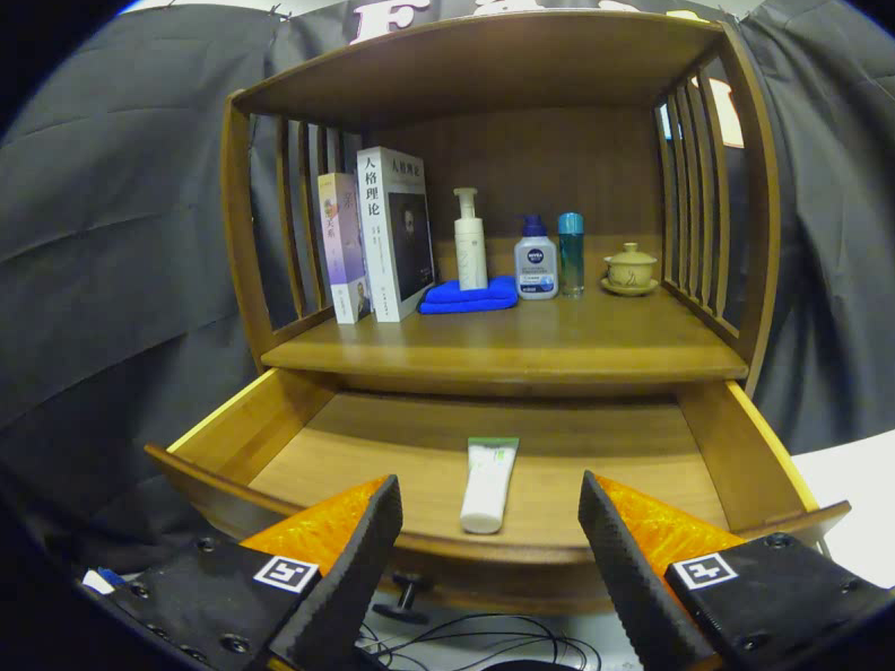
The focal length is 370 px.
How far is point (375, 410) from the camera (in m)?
0.45
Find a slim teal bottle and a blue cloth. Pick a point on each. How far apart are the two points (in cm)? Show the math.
Slim teal bottle: at (570, 223), depth ≈ 49.6 cm
Blue cloth: at (449, 299), depth ≈ 49.3 cm
Offset across the image ≈ 21.1 cm
Depth offset = 49.6 − 49.3 = 0.3 cm
Straight-line distance = √(offset across the image² + depth offset²) = √(21.1² + 0.3²) = 21.1 cm
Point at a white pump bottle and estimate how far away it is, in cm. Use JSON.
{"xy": [469, 226], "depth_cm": 52.0}
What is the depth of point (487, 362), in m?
0.33
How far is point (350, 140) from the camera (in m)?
0.54
